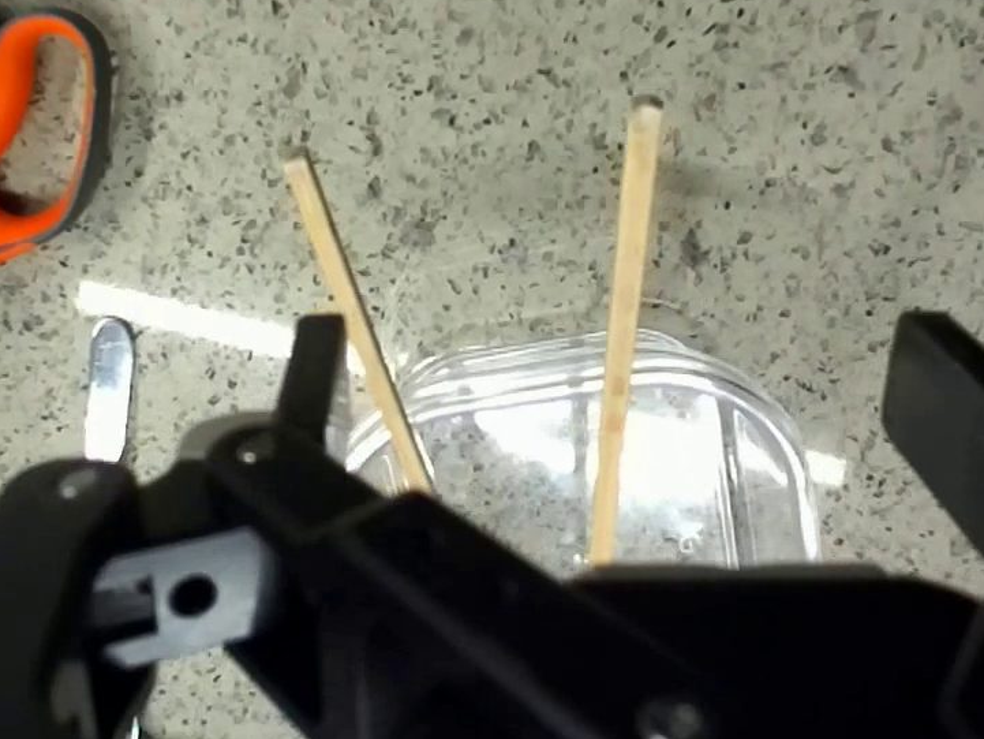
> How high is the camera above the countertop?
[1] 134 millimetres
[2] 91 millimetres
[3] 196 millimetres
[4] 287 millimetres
4
